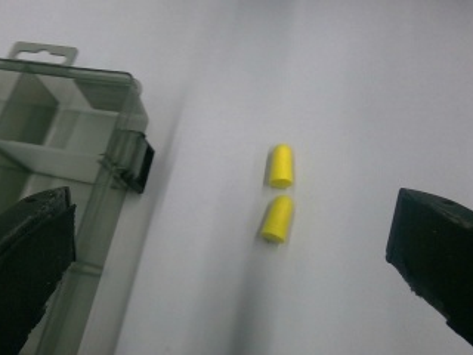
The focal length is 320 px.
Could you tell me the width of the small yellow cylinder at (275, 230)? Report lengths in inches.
0.5 in.
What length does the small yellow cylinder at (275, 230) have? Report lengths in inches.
1.0 in.
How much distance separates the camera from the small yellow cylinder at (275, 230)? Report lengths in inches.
6.4 in.
